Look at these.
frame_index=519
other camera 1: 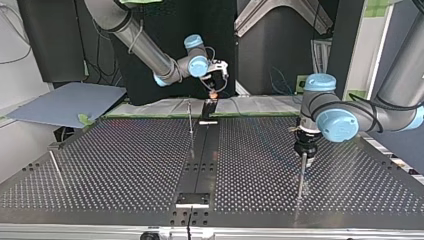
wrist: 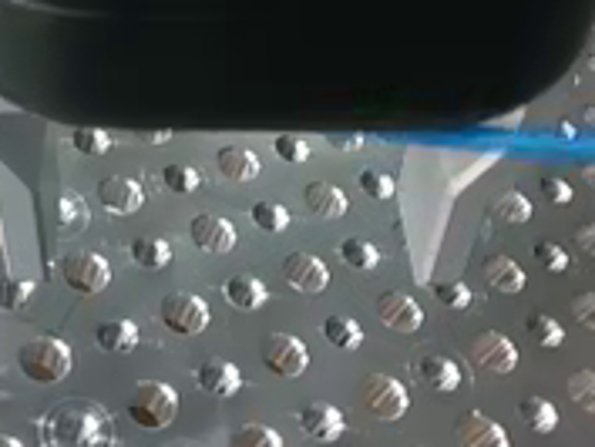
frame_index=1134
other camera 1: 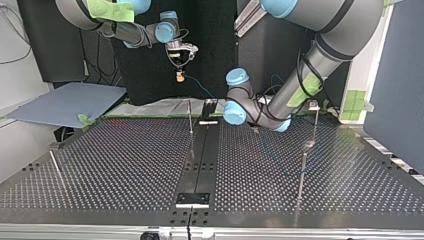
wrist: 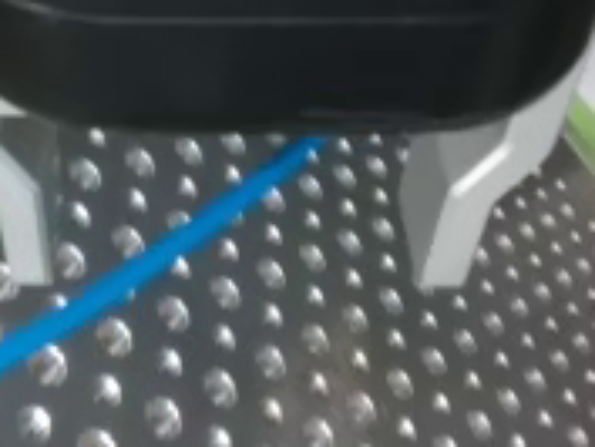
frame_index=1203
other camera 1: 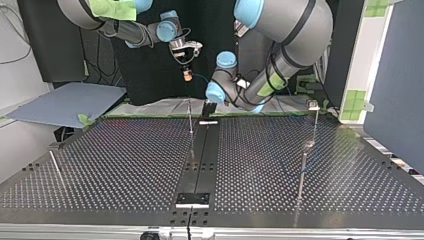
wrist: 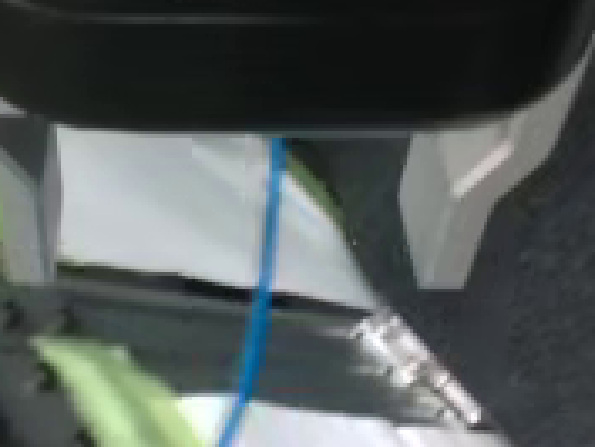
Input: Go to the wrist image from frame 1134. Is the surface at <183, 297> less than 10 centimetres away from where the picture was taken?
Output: No.
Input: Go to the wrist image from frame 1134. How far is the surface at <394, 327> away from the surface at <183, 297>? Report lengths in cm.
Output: 7.5
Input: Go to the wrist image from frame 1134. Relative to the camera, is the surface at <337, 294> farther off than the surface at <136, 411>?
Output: Yes.
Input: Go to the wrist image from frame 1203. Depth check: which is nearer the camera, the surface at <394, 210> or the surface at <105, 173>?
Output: surface at <105, 173>
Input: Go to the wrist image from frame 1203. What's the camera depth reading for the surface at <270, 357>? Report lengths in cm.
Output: 52.2
